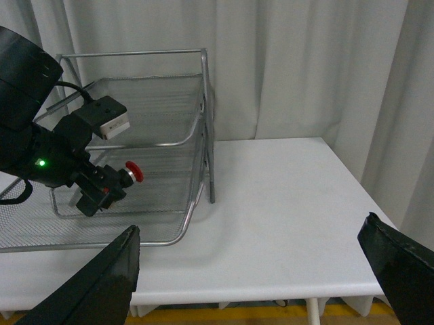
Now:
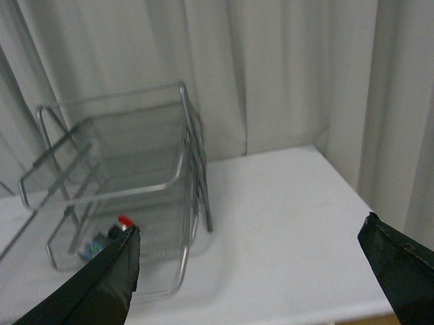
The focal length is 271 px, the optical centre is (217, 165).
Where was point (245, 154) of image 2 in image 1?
[253, 137]
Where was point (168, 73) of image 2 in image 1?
[190, 43]
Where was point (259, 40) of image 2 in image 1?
[285, 21]
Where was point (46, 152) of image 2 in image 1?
[60, 101]
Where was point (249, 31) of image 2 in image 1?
[277, 10]
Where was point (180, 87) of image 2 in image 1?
[202, 55]
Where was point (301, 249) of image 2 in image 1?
[301, 228]
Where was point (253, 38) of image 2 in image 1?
[280, 18]
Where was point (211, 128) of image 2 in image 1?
[224, 106]
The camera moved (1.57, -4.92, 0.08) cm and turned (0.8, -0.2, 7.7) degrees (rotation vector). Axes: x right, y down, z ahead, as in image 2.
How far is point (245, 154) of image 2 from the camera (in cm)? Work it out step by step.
Same point in image 1: (253, 137)
Lens distortion: small
Without the rotation = (253, 137) rotated by (-0.8, 0.2, -7.7) degrees = (250, 136)
Parallax in y = 136 - 154 = -18 px
Pixels from centre = 136 - 165 = -29 px
Depth = (focal length * move down - pixels from centre * move ahead) / parallax = (271 * (-4.92) - (-29) * 0.08) / (-18) = (-1333.32 - (-2.32)) / (-18) = -1331 / (-18) = 73.9 cm
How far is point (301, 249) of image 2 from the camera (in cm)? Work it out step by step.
Same point in image 1: (301, 228)
Lens distortion: small
Without the rotation = (301, 228) rotated by (-0.8, 0.2, -7.7) degrees = (310, 220)
Parallax in y = 220 - 249 = -29 px
Pixels from centre = 220 - 165 = 55 px
Depth = (focal length * move down - pixels from centre * move ahead) / parallax = (271 * (-4.92) - 55 * 0.08) / (-29) = (-1333.32 - 4.4) / (-29) = -1337.72 / (-29) = 46.1 cm
